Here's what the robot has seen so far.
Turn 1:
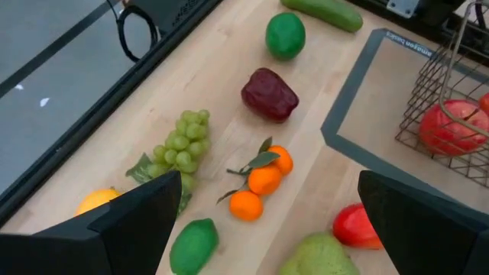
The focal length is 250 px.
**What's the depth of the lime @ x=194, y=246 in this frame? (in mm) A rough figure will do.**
about 274 millimeters

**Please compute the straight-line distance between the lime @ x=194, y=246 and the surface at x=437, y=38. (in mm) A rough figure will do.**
about 566 millimeters

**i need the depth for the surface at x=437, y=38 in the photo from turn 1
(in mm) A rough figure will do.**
about 473 millimeters

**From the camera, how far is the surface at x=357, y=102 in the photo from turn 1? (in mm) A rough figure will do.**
about 416 millimeters

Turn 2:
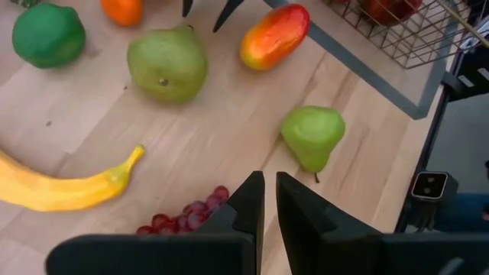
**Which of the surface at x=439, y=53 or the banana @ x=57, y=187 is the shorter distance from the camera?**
the banana @ x=57, y=187

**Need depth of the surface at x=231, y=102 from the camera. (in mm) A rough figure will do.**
about 321 millimeters

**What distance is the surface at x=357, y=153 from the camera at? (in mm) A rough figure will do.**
about 371 millimeters

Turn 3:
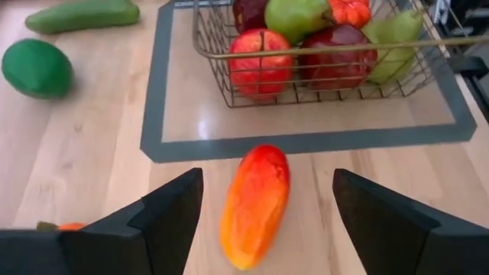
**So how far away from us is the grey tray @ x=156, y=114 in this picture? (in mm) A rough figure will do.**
about 319 millimeters

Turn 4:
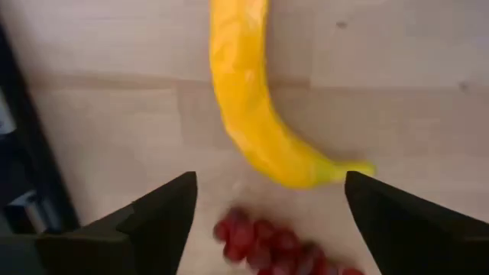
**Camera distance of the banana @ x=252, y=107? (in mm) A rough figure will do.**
about 136 millimeters

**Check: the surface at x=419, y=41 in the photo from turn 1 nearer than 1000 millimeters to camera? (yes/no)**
yes

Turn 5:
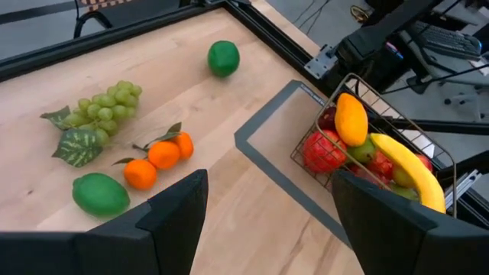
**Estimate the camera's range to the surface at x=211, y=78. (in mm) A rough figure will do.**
about 520 millimeters

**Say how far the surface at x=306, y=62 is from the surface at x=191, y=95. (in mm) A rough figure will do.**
about 357 millimeters

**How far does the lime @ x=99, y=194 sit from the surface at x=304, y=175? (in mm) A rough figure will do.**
about 347 millimeters

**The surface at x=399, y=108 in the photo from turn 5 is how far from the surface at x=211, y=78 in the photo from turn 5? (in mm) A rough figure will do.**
about 2574 millimeters

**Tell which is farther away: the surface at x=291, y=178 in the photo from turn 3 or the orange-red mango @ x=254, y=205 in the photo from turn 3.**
the surface at x=291, y=178 in the photo from turn 3

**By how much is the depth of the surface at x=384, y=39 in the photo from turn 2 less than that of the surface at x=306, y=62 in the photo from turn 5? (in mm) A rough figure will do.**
253 millimeters

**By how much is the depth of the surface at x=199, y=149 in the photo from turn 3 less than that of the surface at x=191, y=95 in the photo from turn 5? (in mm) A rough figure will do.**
179 millimeters

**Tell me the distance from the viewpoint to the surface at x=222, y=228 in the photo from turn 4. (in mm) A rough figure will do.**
about 189 millimeters

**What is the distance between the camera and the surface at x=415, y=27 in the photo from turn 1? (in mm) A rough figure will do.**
about 478 millimeters

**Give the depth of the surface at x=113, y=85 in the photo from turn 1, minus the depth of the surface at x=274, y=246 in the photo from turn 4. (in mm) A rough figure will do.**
193 millimeters

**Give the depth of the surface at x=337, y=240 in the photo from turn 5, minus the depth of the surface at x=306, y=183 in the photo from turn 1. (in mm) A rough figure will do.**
79 millimeters

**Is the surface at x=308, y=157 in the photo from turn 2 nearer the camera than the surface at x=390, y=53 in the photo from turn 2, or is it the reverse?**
the surface at x=308, y=157 in the photo from turn 2

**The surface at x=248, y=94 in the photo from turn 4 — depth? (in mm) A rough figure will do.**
about 133 millimeters

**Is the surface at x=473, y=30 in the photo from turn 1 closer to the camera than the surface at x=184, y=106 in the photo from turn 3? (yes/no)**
no

